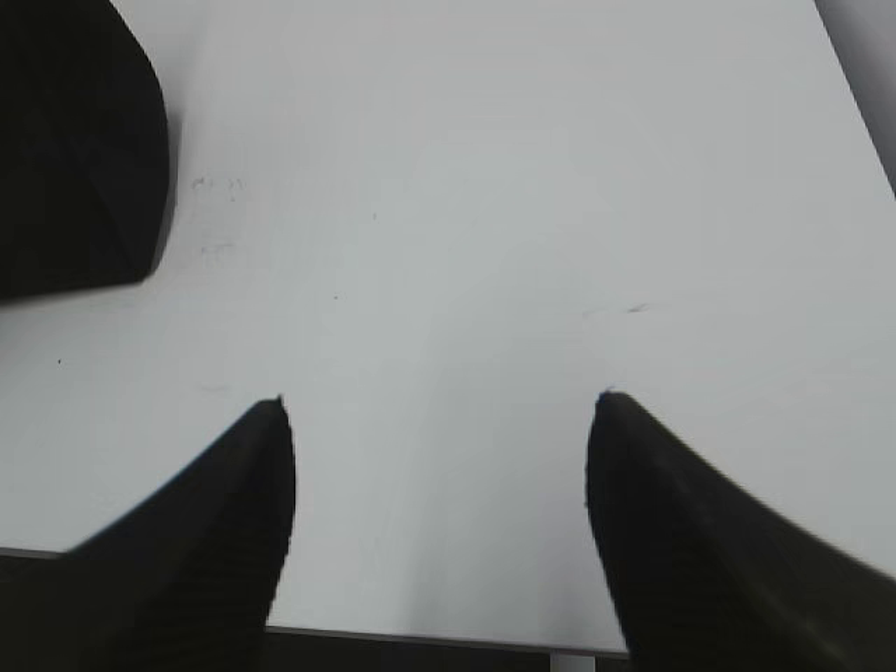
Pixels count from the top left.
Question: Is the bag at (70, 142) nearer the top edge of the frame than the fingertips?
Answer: yes

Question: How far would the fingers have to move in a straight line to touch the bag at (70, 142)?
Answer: 295 millimetres

